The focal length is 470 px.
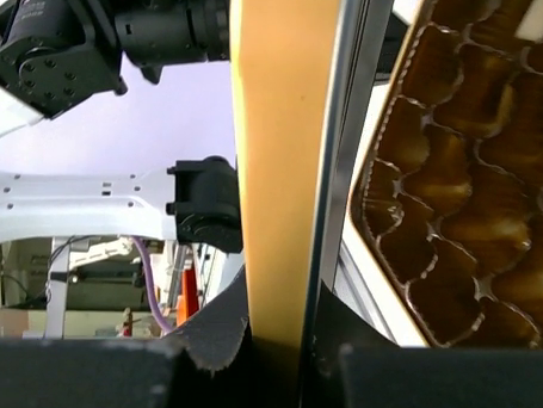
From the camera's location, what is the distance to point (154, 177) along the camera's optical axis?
48.8 centimetres

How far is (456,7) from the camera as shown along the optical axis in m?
0.240

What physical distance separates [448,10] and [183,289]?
135.1 cm

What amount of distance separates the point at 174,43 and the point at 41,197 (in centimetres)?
24.2

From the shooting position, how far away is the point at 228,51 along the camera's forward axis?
0.307m

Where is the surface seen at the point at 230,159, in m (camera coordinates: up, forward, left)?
(0.081, 0.848, 0.073)

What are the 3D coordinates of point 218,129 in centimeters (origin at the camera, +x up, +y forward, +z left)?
(12.8, 80.9, 9.0)

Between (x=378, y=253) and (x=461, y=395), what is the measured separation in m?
0.262

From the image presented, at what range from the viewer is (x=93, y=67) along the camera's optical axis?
0.989 ft

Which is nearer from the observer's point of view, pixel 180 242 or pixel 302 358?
pixel 302 358

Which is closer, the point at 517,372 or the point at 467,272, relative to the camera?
the point at 517,372

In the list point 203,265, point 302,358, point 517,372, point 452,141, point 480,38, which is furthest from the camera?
point 203,265

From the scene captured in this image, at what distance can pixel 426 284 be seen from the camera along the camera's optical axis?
255mm

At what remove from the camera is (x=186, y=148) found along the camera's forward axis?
0.814m

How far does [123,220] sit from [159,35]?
0.737 ft

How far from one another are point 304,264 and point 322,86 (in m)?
0.028

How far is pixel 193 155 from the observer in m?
0.825

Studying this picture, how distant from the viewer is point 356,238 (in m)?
0.421

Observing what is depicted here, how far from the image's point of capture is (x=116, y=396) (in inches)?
1.26

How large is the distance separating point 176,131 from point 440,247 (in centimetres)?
61.1

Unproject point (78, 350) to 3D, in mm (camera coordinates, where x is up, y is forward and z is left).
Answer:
(-11, 34, 14)

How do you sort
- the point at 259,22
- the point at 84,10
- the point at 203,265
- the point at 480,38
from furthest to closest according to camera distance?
1. the point at 203,265
2. the point at 84,10
3. the point at 480,38
4. the point at 259,22

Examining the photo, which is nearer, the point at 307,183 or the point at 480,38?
the point at 307,183
